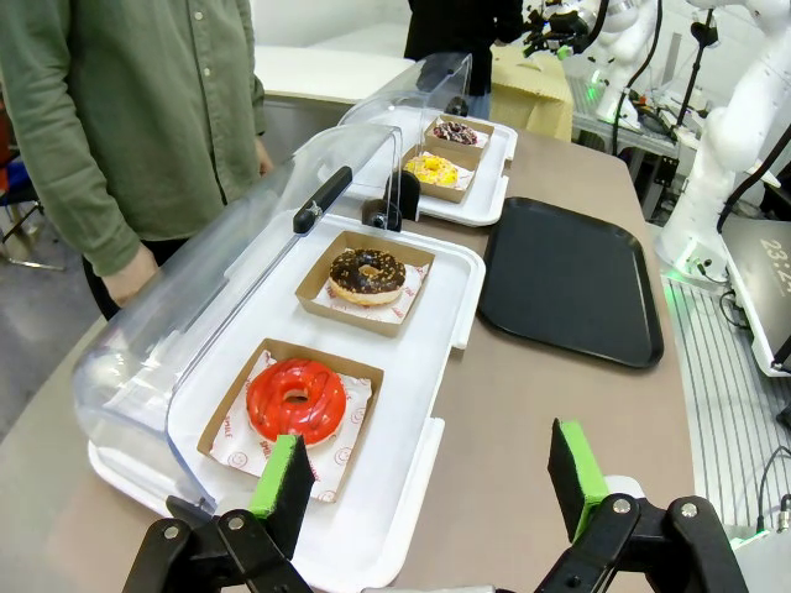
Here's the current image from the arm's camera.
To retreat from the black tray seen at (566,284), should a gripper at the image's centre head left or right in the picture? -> Left
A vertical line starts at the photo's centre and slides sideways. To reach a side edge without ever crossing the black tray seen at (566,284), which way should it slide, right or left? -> Left
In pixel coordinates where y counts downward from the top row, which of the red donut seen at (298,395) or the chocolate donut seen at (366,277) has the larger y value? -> The red donut
